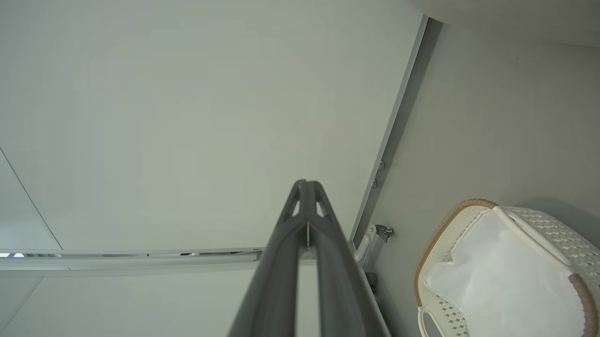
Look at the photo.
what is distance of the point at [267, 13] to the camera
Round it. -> 0.55 meters
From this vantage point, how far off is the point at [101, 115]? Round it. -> 0.60 meters
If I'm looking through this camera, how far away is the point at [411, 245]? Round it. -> 0.73 meters
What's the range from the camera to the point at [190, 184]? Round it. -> 0.76 meters
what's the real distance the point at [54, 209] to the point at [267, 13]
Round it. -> 0.91 meters
